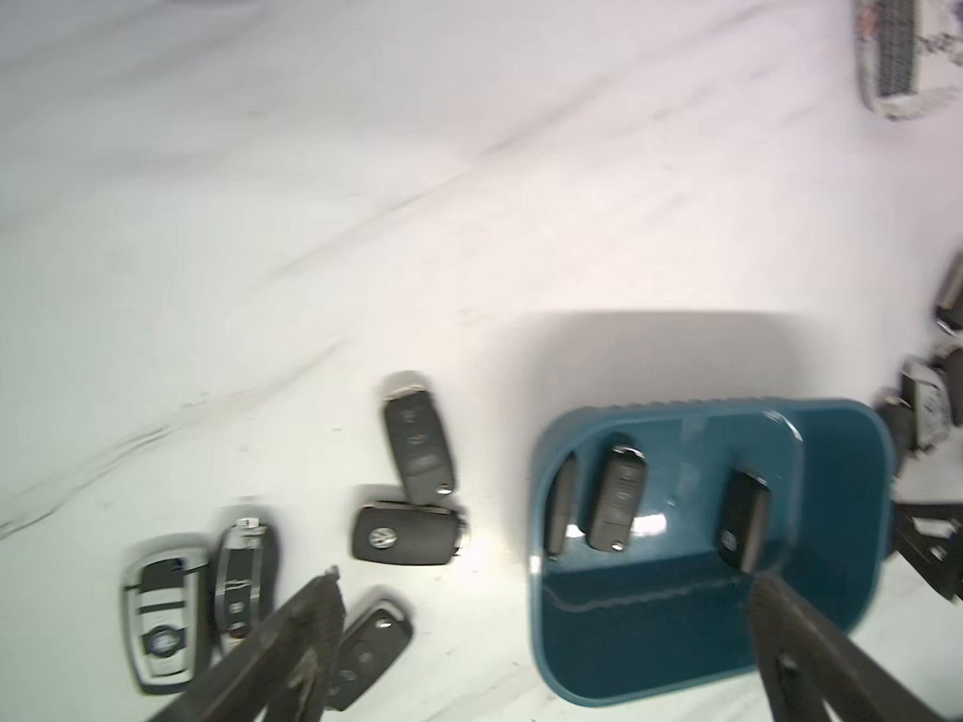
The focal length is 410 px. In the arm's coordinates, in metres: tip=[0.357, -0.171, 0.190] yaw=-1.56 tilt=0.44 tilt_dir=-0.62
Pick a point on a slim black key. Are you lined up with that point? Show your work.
Slim black key: pixel (416, 432)
Spot straight below the gripper: (459, 413)
Error right in the picture ≈ -0.027 m
Error up in the picture ≈ -0.005 m
Picture right, in the arm's axes = (cos(yaw), sin(yaw)) = (cos(-1.56), sin(-1.56)) = (0.011, -1.000)
Picture up, in the arm's axes = (-sin(yaw), cos(yaw)) = (1.000, 0.011)
Move = error right × picture right + error up × picture up = -0.027 × (0.011, -1.000) + (-0.005) × (1.000, 0.011) = (-0.005, 0.027) m
New position = tip + move = (0.357, -0.171) + (-0.005, 0.027) = (0.352, -0.144) m
Length of the move = √((-0.005)² + 0.027²) = 0.027 m
Lined up (within 0.02 m)? 0.027 ≥ 0.02, so no
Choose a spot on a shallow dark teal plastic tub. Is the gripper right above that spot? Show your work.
Shallow dark teal plastic tub: pixel (636, 618)
Spot straight below the gripper: (459, 413)
Error right in the picture ≈ 0.115 m
Error up in the picture ≈ -0.137 m
Picture right, in the arm's axes = (cos(yaw), sin(yaw)) = (cos(-1.56), sin(-1.56)) = (0.011, -1.000)
Picture up, in the arm's axes = (-sin(yaw), cos(yaw)) = (1.000, 0.011)
Move = error right × picture right + error up × picture up = 0.115 × (0.011, -1.000) + (-0.137) × (1.000, 0.011) = (-0.136, -0.117) m
New position = tip + move = (0.357, -0.171) + (-0.136, -0.117) = (0.221, -0.288) m
Length of the move = √((-0.136)² + (-0.117)²) = 0.179 m
Lined up (within 0.02 m)? 0.179 ≥ 0.02, so no
